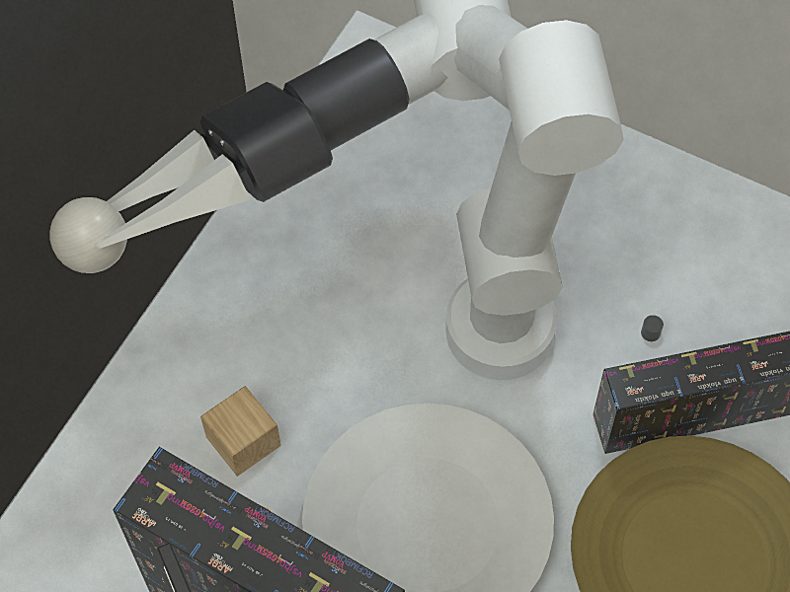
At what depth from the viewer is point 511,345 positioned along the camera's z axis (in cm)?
139.1

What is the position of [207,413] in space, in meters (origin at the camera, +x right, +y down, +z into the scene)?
(-0.157, 0.099, 1.350)

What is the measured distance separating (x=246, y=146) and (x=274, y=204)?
1.102 ft

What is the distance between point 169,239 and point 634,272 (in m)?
0.62

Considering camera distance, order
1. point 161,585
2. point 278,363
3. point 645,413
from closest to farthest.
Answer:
point 161,585 → point 645,413 → point 278,363

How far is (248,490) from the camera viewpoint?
136.6 centimetres

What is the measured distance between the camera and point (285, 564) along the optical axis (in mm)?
1038

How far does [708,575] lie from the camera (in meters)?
1.32

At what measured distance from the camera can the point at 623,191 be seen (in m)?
1.51

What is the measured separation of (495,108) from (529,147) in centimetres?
45.5

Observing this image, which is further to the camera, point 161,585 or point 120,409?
point 120,409

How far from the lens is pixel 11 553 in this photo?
134.1 centimetres

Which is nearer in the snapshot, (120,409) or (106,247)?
(106,247)

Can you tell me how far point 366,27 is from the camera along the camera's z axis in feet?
5.25

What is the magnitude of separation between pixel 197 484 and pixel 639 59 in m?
1.56

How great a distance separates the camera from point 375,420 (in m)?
1.38

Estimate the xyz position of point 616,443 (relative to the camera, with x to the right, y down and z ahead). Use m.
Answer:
(0.188, 0.125, 1.363)
